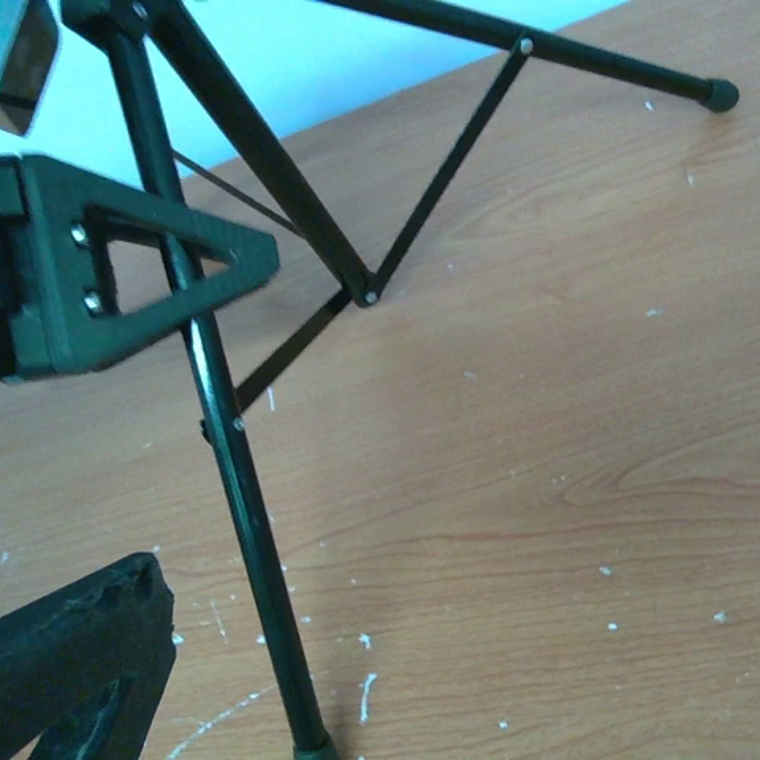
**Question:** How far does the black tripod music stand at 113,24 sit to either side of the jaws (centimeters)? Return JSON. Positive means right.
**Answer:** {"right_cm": -12}

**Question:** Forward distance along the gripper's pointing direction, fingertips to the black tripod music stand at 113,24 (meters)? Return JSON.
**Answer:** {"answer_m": 0.17}

